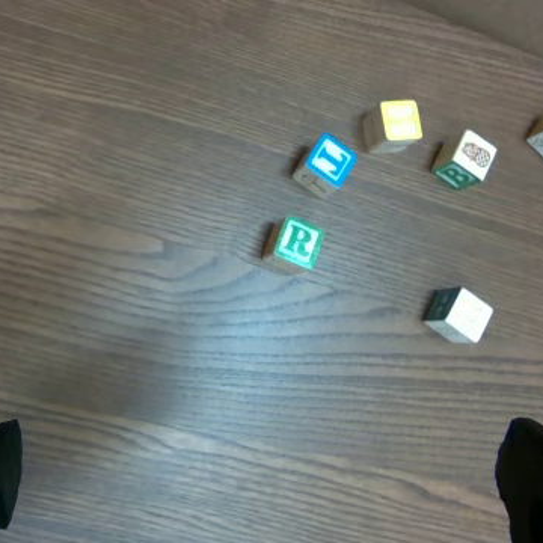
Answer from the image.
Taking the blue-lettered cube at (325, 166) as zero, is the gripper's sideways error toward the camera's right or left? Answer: Left.
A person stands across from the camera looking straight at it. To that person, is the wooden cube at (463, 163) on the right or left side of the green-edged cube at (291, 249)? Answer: Left.
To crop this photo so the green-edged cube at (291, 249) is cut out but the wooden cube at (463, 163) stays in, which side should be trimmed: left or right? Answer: Left.
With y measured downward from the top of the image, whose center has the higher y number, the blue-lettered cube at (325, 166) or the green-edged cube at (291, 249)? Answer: The green-edged cube.
